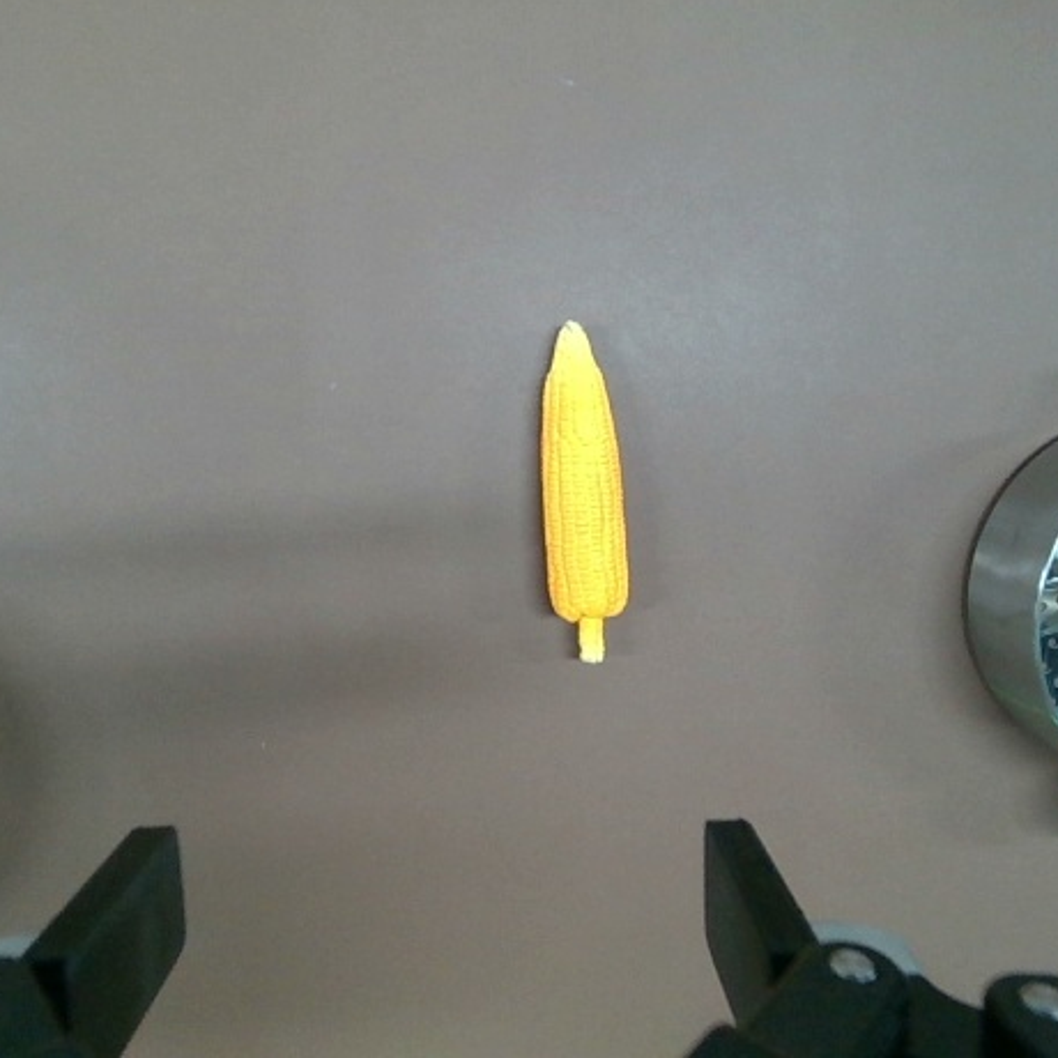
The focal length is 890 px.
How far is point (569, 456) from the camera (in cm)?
52.9
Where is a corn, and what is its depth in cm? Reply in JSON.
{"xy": [583, 502], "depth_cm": 52.9}
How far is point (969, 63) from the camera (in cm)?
53.0
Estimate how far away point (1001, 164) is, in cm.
53.8
